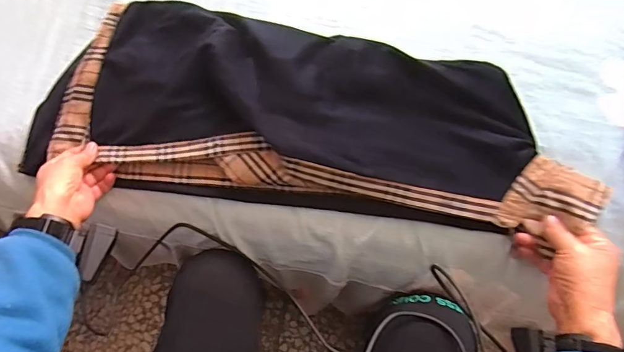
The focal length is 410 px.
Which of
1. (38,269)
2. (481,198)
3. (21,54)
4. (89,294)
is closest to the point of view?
(38,269)

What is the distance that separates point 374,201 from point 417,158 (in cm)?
7.3

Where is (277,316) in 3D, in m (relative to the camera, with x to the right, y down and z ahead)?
(-0.082, 0.331, 0.950)

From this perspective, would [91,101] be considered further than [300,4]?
No

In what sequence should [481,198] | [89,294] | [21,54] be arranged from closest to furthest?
[481,198]
[21,54]
[89,294]

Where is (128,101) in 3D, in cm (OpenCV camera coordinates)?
(-24.7, -10.0, 53.7)

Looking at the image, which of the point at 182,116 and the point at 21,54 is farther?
the point at 21,54

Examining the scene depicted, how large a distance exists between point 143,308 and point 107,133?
566mm

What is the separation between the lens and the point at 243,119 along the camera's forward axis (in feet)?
1.70

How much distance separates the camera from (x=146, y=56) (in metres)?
0.56

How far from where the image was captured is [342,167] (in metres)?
0.51

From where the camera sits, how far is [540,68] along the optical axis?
0.60 meters

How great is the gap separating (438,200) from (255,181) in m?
0.23

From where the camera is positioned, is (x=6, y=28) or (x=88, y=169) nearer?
(x=88, y=169)

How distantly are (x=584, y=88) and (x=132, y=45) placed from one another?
61.7 cm

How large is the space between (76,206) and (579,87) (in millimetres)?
663

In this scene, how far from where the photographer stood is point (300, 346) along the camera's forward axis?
93.2 centimetres

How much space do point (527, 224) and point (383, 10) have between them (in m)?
0.36

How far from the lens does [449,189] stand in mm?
512

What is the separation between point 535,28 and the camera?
0.63m

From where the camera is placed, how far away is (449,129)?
526 mm

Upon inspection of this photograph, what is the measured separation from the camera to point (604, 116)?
0.57 m

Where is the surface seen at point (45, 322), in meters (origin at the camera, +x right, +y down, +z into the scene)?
(-0.254, 0.139, 0.367)
